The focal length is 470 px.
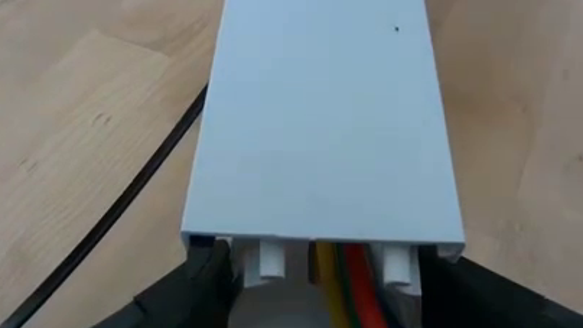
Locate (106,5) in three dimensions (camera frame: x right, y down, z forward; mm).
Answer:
(-76, -65, 193)

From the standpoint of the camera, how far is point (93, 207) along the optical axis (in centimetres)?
14.3

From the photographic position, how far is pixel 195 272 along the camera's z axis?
86 millimetres

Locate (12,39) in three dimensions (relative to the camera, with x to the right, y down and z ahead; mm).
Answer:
(-110, -49, 183)

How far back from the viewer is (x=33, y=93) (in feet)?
0.550

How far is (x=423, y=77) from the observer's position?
105 mm

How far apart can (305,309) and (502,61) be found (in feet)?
0.391

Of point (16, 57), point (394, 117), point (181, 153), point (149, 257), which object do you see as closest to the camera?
point (394, 117)

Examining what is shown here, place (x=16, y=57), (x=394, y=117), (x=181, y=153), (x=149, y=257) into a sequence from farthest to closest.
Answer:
(x=16, y=57) → (x=181, y=153) → (x=149, y=257) → (x=394, y=117)

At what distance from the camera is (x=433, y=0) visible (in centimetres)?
19.1

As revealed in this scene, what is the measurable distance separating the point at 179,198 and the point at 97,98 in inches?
2.08

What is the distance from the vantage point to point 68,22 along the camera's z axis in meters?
0.187

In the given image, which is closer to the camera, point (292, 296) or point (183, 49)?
point (292, 296)

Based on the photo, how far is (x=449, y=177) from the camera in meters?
0.091

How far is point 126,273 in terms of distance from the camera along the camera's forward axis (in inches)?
5.17

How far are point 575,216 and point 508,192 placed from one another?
0.019 metres

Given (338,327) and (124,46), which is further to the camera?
(124,46)

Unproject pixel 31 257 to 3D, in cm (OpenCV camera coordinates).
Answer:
(-7.6, 2.8, 13.4)

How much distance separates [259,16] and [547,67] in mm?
113

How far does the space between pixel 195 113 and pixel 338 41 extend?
0.070 meters

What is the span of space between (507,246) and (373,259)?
5.7cm

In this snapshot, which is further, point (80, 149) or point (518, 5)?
point (518, 5)

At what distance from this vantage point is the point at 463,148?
0.494 feet
